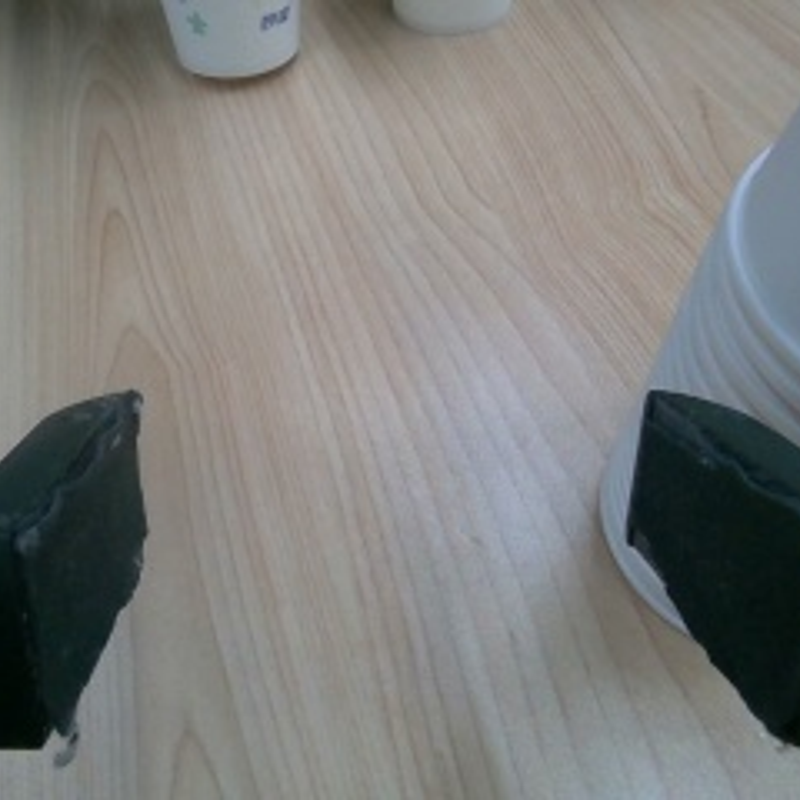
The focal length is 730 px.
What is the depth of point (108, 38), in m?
0.337
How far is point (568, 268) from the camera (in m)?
0.233
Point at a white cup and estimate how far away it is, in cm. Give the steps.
Position in the image: (235, 35)
Edge pixels: (175, 40), (298, 40)
Size in the image = 298 − 175 = 123 px
Actual size ≈ 5.1 cm
Distance from the camera = focal length × actual size ÷ size in the image = 730 × 5.1 ÷ 123 = 30.3 cm
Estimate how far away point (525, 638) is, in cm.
17.3
